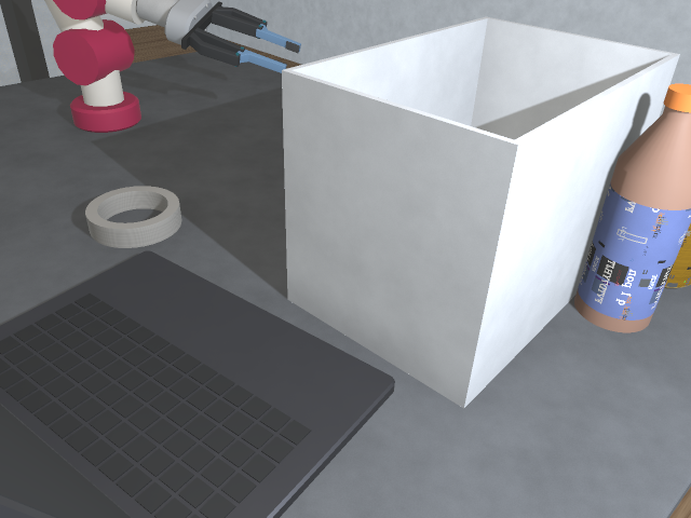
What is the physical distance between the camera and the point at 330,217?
0.48 m

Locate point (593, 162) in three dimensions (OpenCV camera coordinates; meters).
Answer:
(0.194, -0.076, 0.466)

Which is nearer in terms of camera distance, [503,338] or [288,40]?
[503,338]

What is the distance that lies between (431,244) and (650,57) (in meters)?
0.31

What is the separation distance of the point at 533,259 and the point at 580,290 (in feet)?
0.48

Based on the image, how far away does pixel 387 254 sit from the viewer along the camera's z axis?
0.46 metres

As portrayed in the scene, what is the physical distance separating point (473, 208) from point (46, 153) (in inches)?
26.97

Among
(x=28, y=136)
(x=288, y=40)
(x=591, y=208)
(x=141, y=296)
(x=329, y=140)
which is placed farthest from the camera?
(x=28, y=136)

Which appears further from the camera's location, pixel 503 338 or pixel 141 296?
pixel 141 296

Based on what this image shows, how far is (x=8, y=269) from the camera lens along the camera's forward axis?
601mm

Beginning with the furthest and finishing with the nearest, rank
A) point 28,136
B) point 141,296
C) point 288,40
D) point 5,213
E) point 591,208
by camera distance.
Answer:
point 28,136, point 288,40, point 5,213, point 141,296, point 591,208

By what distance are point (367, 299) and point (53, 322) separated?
274 mm

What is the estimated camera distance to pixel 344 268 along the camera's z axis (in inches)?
19.52

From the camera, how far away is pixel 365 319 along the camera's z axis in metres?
0.51

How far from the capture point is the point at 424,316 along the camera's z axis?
1.489 feet

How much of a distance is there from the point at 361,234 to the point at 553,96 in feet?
0.98

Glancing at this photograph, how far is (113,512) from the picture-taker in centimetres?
33.4

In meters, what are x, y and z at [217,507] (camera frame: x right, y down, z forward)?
(-0.080, 0.156, 0.373)

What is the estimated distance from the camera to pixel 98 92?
888mm

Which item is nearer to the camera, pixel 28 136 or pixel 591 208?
pixel 591 208

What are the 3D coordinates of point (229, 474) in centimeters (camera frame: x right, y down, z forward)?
(-7.7, 14.3, 39.4)

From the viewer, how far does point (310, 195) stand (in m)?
0.49

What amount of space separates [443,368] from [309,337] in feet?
0.39
